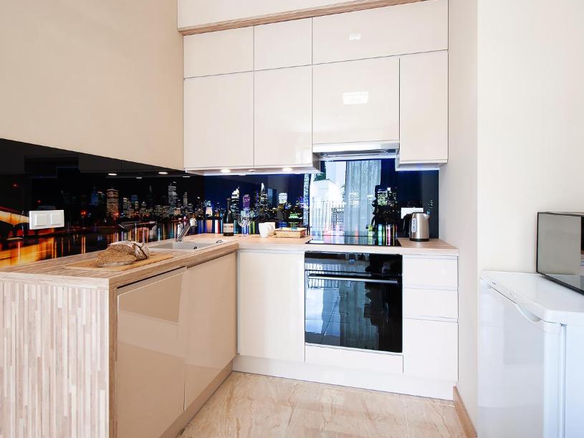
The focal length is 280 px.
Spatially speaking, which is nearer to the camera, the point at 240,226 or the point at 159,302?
the point at 159,302

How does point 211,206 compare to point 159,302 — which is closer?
point 159,302

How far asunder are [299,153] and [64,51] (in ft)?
4.78

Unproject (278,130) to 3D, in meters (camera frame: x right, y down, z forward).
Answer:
(-0.09, -0.72, 2.34)

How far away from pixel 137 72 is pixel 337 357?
95.2 inches

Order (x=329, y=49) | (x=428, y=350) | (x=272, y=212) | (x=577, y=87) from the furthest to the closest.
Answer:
(x=272, y=212) → (x=329, y=49) → (x=428, y=350) → (x=577, y=87)

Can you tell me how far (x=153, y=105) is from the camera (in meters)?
2.24

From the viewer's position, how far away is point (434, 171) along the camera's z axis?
2.30m

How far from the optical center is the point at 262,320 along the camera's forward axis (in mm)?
2133

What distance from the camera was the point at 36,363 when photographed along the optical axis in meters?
1.26

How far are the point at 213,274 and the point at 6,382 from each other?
37.6 inches

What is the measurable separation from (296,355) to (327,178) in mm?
1497

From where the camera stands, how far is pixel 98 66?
1804 mm

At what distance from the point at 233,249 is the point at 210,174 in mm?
995

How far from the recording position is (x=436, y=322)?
5.75 ft

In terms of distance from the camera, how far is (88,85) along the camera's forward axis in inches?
68.8

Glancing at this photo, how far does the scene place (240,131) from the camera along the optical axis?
2438 mm

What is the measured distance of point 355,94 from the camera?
2126mm

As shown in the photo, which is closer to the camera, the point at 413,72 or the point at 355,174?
the point at 413,72

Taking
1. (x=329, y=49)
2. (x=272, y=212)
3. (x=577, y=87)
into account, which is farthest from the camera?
(x=272, y=212)

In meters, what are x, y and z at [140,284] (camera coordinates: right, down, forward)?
(-0.66, 0.29, 1.34)

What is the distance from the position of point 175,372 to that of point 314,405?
893 mm

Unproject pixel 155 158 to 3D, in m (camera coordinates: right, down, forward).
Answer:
(-1.01, -0.45, 2.27)
